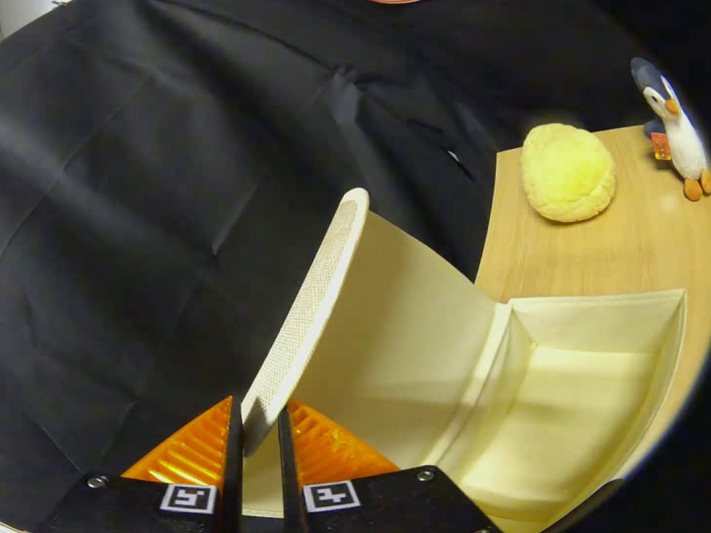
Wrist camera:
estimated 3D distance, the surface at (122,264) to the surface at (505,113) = 1.017 m
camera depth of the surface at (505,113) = 0.708 m
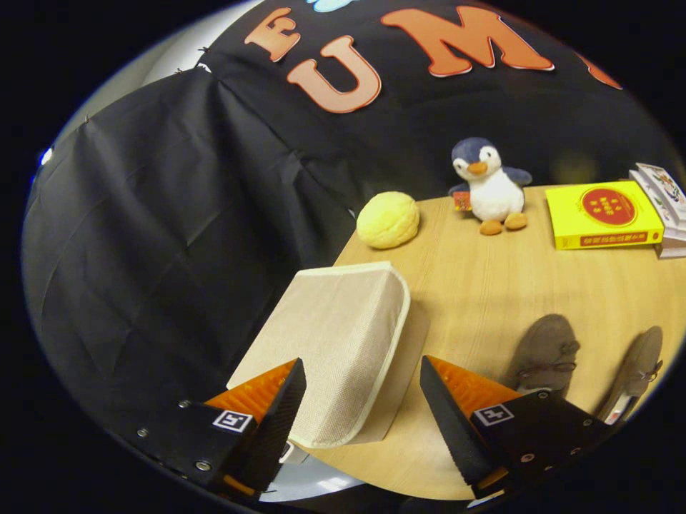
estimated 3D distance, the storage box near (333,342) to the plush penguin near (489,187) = 0.440 m
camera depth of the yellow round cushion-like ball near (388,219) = 0.539 m
